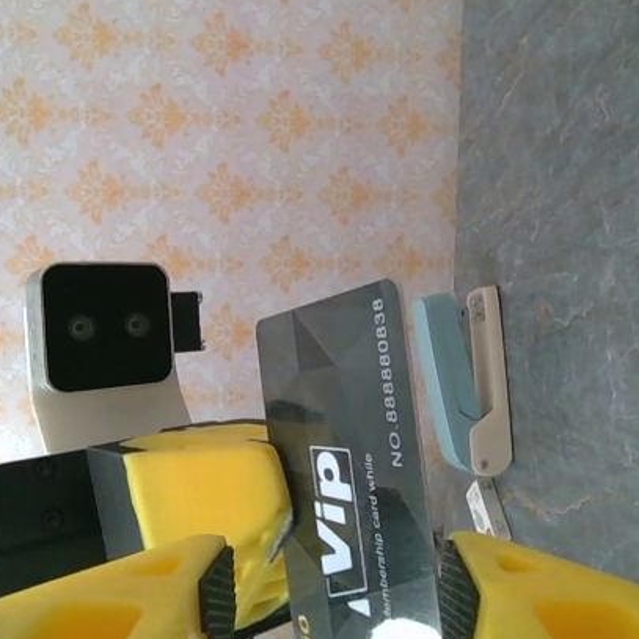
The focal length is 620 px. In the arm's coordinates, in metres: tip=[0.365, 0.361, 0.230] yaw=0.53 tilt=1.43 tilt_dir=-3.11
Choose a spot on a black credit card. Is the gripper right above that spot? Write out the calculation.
Black credit card: pixel (352, 429)
Spot straight below the gripper: right of the picture
Gap right in the picture ≈ -0.017 m
Gap up in the picture ≈ 0.018 m
Picture right, in the arm's axes = (cos(yaw), sin(yaw)) = (cos(0.53), sin(0.53)) = (0.863, 0.506)
Picture up, in the arm's axes = (-sin(yaw), cos(yaw)) = (-0.506, 0.863)
Move = gap right × picture right + gap up × picture up = -0.017 × (0.863, 0.506) + 0.018 × (-0.506, 0.863) = (-0.024, 0.007) m
Target = tip + move = (0.365, 0.361) + (-0.024, 0.007) = (0.341, 0.368) m
Length of the move = √((-0.024)² + 0.007²) = 0.025 m
Lined up (within 0.02 m)? 0.025 ≥ 0.02, so no
